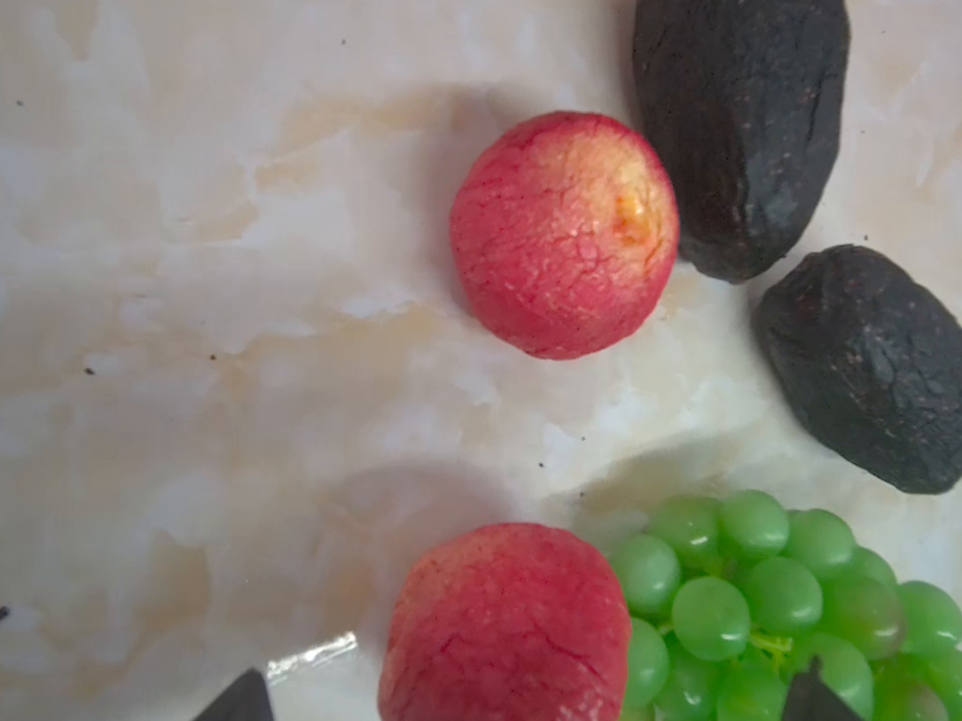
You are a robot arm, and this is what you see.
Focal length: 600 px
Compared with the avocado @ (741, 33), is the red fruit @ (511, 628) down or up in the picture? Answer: down
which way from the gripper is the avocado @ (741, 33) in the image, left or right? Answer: right
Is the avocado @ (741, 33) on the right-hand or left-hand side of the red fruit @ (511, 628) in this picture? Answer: right
